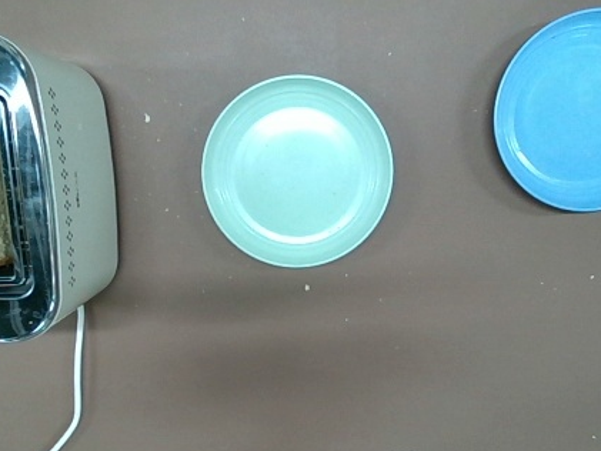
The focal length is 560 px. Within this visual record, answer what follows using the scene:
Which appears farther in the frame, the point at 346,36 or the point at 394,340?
the point at 394,340

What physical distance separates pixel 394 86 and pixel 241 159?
0.579 feet

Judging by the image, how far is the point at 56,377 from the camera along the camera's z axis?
2.069 feet

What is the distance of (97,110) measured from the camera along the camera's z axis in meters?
0.551

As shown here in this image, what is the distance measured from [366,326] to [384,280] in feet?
0.186

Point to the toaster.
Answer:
[76,150]

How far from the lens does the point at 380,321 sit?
62.8 cm

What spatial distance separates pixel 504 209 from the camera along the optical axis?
0.610 m

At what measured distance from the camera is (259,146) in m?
0.590

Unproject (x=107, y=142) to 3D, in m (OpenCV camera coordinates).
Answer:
(-0.202, -0.087, 0.573)

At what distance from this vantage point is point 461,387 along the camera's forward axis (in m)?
0.640

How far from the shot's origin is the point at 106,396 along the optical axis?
63.5cm

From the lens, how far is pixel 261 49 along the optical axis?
585 mm

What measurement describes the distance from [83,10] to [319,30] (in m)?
0.247

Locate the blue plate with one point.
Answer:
(598, 106)

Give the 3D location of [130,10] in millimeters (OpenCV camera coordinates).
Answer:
(-177, -224, 577)

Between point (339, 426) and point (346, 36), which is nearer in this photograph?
point (346, 36)

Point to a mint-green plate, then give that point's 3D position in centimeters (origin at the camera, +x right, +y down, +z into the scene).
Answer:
[296,169], at (-0.5, -5.9, 59.5)

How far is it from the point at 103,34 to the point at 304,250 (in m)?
0.312
